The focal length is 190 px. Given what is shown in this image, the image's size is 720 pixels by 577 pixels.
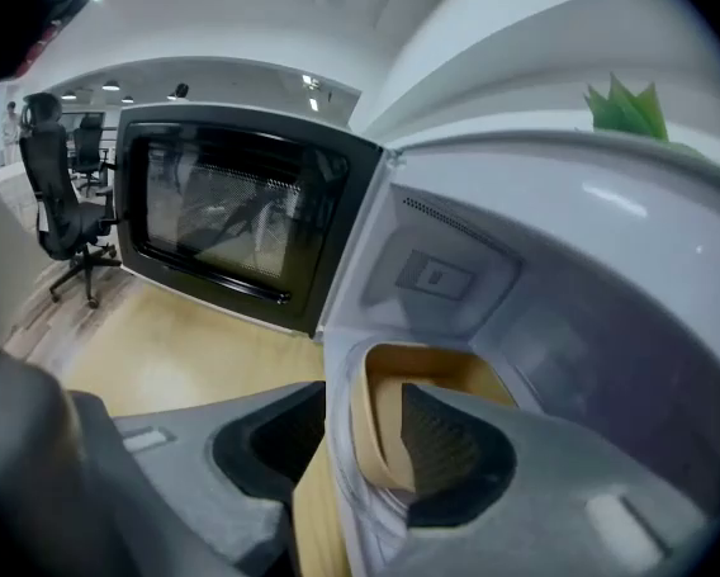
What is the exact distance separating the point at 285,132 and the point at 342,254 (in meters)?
0.14

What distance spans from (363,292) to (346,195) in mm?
121

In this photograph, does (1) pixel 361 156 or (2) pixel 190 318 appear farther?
(2) pixel 190 318

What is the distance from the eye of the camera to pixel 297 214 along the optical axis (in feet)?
0.65

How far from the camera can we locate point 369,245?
211mm

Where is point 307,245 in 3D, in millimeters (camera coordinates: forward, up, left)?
(220, 51, 62)

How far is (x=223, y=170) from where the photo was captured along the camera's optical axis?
0.528ft

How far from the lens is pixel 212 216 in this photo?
0.19m

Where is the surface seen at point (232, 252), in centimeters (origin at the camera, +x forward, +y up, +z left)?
(22.3, 4.7, 16.6)

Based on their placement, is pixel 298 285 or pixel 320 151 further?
pixel 298 285

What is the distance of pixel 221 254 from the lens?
22.3 cm

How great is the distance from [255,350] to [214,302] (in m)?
0.10

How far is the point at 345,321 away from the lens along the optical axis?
275mm

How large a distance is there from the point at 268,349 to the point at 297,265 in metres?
0.12

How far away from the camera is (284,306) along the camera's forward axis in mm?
262

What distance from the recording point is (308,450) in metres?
0.07

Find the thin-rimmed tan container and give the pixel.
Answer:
(437, 365)
